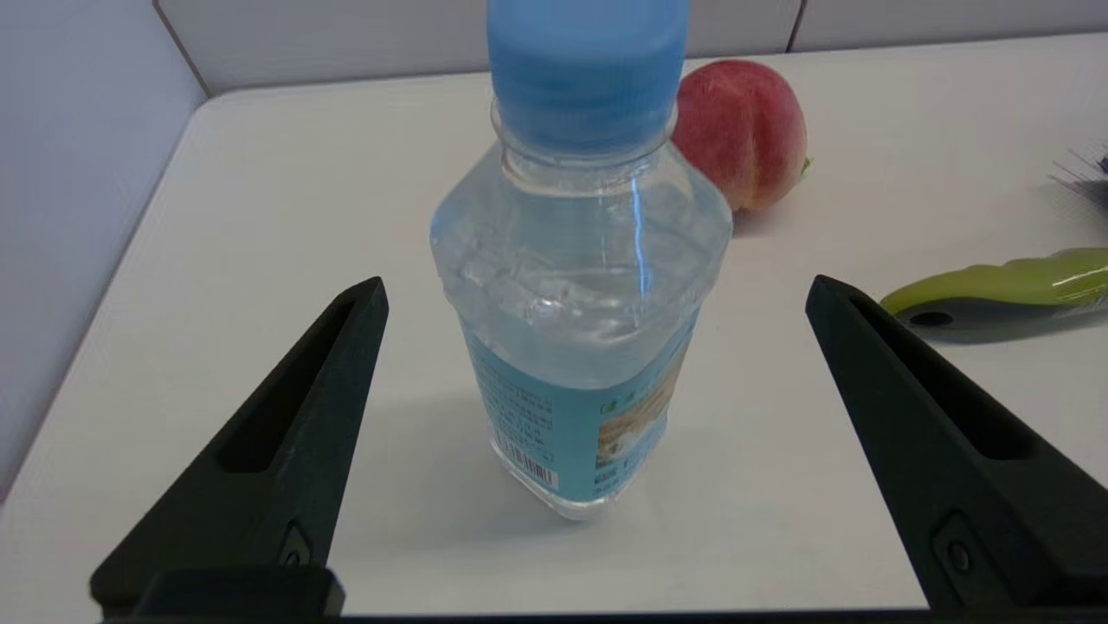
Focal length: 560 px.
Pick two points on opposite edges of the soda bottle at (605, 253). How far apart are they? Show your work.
Physical span ≈ 6.6 cm
Opposite edges: (436, 210), (715, 281)
Span in the image = √((715 - 436)² + (281 - 210)²) = 288 px
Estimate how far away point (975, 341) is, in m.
0.255
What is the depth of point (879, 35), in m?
0.394
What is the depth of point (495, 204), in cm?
11.5
